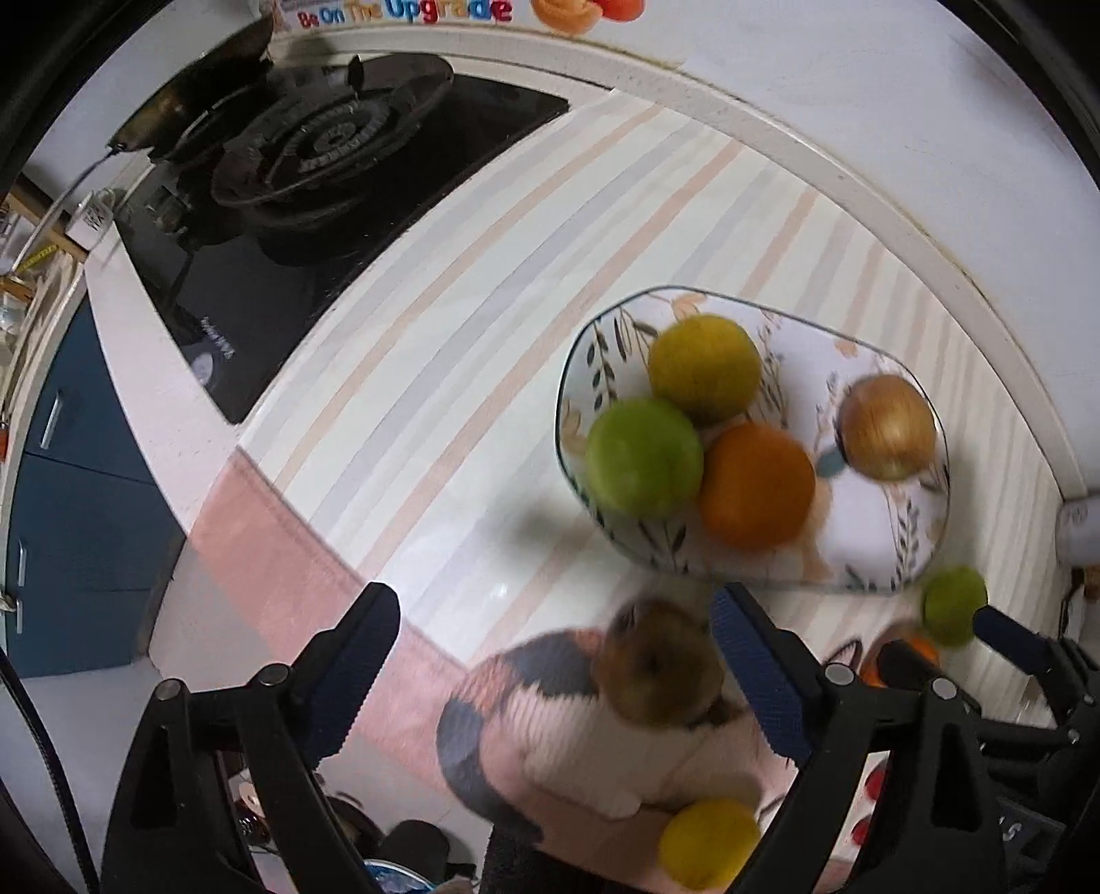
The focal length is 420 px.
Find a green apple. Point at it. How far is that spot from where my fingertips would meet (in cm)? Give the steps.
Where the fingertips would meet: pixel (552, 577), depth ≈ 13.1 cm
Green apple: pixel (643, 458), depth ≈ 17.4 cm
Ahead = object depth − fingertip depth = 17.4 − 13.1 = 4.3 cm
Right of the fingertips ≈ 3.8 cm
Down from the fingertips ≈ -3.9 cm
Straight-line distance = √(ahead² + right² + down²) = √(4.3² + 3.8² + (-3.9)²) = 6.9 cm
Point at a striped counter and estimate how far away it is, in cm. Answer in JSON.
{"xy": [447, 386], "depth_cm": 24.3}
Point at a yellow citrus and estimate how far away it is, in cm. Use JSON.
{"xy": [705, 368], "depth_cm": 18.2}
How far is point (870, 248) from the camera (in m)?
0.26
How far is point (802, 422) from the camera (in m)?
0.23
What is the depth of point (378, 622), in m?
0.10
